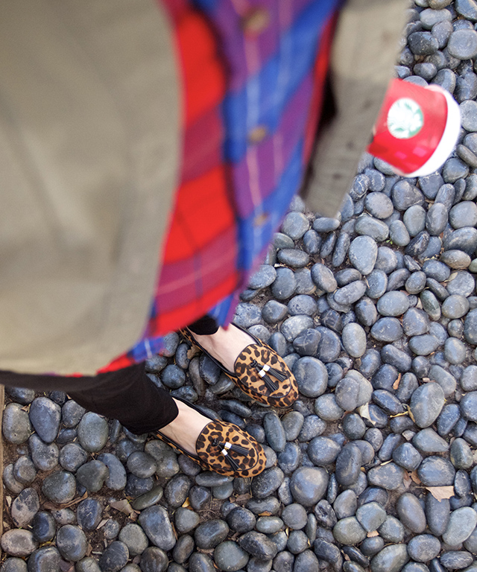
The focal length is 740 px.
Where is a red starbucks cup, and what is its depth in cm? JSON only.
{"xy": [416, 128], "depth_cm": 78.8}
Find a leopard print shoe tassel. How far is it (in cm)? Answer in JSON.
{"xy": [232, 448], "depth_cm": 111.1}
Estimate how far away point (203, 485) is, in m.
1.149
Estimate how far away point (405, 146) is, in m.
0.798
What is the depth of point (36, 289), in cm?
63.6
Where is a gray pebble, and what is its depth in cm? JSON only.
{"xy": [158, 527], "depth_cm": 111.6}
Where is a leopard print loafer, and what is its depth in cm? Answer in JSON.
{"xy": [258, 373], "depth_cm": 115.7}
